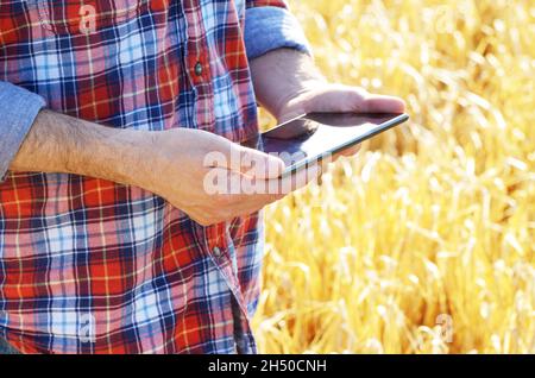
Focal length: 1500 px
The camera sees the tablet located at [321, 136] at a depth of 1.311 metres.
